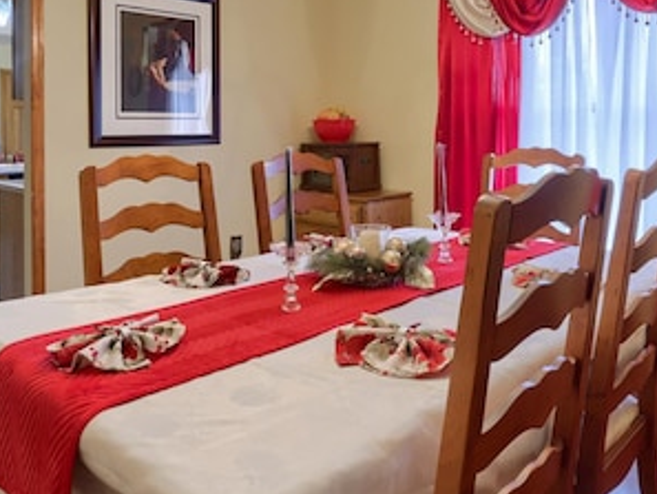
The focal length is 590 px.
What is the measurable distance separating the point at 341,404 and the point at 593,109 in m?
2.39

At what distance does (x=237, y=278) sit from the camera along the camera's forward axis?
1647 millimetres

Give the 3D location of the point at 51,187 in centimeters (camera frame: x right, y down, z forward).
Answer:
(-134, -30, 286)

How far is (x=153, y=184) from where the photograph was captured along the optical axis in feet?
10.6

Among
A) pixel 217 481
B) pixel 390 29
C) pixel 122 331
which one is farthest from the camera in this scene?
pixel 390 29

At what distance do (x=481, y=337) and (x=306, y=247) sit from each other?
108cm

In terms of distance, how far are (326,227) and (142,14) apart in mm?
1504

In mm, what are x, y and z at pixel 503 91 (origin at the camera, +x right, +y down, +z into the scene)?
(926, -831, 3041)

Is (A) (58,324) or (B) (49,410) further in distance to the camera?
(A) (58,324)

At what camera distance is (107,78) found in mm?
2960

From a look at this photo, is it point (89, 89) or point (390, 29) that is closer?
point (89, 89)

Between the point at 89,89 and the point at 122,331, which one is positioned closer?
the point at 122,331

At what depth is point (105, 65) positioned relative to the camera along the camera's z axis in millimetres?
2934

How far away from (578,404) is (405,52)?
2.82 m

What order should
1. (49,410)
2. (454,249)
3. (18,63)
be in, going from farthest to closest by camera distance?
(18,63) > (454,249) > (49,410)

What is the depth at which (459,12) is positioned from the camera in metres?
3.09

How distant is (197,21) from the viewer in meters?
3.24

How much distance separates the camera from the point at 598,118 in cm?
277

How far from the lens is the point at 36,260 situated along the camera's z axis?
2858 millimetres

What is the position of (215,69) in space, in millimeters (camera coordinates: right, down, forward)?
(-666, -1052, 3367)

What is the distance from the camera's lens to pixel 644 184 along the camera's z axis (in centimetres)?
119

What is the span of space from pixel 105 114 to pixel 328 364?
2.36 metres

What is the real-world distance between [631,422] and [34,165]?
2.61 meters
